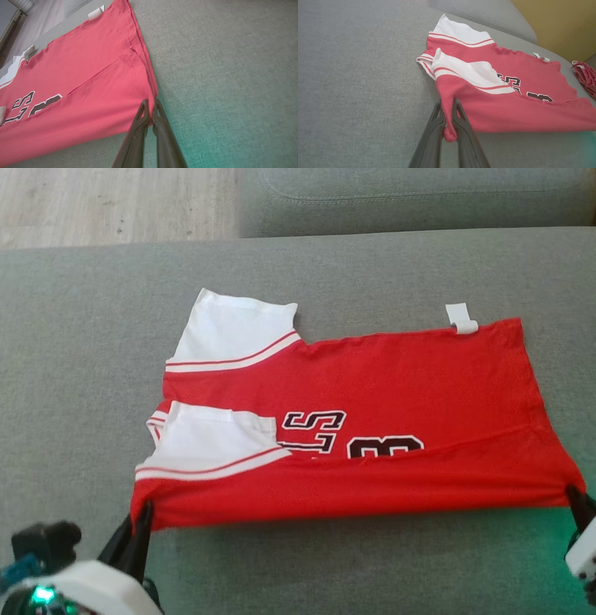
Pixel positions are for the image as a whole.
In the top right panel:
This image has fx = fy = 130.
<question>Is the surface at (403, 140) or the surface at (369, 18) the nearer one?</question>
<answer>surface at (403, 140)</answer>
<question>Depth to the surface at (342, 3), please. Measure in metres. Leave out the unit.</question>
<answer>0.250</answer>
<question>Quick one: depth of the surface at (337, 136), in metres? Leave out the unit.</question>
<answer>0.126</answer>
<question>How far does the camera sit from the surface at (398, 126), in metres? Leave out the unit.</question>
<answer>0.150</answer>
